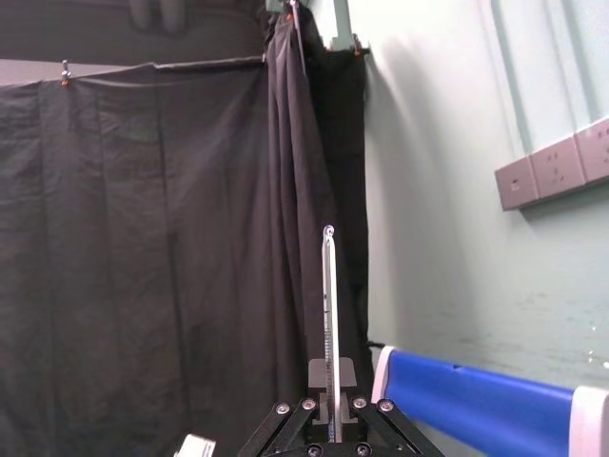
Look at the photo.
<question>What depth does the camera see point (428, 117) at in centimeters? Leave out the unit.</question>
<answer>102.2</answer>
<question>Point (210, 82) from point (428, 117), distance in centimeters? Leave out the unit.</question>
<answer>74.0</answer>
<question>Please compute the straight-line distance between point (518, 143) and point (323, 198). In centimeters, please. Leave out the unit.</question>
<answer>45.9</answer>
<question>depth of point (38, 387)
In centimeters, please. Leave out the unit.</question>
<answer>110.0</answer>
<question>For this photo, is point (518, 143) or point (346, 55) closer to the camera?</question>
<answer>point (518, 143)</answer>
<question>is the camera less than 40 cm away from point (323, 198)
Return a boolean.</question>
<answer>false</answer>
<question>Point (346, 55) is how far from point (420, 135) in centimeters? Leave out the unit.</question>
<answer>46.9</answer>
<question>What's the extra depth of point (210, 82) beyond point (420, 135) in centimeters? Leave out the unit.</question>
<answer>22.0</answer>
